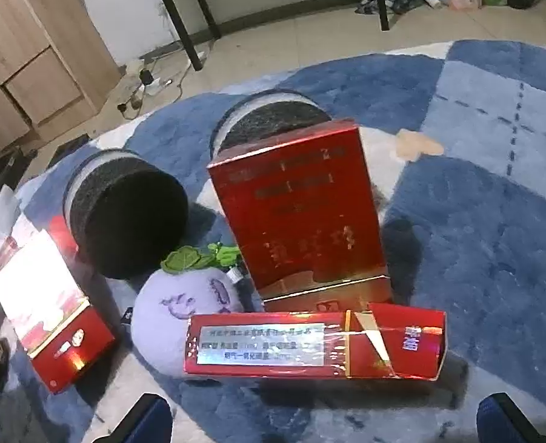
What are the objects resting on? A blue and white checked cloth
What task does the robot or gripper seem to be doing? It seems to be getting ready to pick up an item from a group of boxes and other objects.
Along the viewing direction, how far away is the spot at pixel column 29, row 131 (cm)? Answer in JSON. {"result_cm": 166.4}
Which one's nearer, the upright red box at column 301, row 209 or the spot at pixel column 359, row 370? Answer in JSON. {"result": "spot at pixel column 359, row 370"}
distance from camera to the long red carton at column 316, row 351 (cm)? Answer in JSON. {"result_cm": 11.3}
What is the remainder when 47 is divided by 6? The remainder is 5
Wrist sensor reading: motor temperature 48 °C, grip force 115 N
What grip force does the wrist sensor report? 115 N
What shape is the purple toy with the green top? Round
